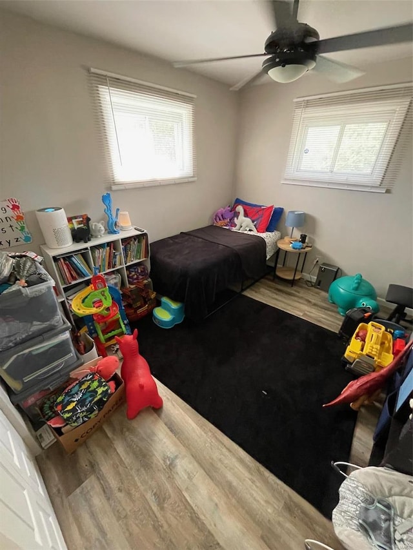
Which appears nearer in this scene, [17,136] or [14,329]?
[14,329]

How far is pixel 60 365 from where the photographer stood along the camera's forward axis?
145 centimetres

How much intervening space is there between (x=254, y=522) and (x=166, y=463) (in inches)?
20.1

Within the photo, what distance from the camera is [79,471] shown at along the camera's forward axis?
1.22 meters

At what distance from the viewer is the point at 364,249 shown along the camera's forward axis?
105 inches

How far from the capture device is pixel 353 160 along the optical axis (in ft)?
8.21

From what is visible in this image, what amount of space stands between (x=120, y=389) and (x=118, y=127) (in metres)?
2.29

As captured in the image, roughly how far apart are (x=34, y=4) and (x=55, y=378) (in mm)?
2337

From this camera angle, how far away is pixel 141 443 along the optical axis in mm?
1342

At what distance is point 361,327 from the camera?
186 centimetres

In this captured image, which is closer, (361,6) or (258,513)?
(258,513)

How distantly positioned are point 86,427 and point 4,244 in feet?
4.92

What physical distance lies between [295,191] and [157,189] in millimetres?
1805

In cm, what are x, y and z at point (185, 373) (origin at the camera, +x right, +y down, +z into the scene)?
(-17, 79, 179)

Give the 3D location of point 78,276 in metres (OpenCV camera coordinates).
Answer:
(-1.13, 0.02, 1.98)

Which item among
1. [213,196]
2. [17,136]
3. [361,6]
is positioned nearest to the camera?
[361,6]

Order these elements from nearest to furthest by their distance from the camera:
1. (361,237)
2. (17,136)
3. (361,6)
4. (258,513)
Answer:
(258,513), (361,6), (17,136), (361,237)

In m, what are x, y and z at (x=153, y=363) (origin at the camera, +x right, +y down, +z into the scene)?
(-0.44, 0.75, 1.88)

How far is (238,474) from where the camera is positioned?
124cm

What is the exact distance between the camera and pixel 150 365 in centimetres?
186

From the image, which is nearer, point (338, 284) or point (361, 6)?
point (361, 6)

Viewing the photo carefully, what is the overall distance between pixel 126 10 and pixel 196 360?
2529 mm

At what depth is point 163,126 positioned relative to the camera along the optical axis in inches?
98.4
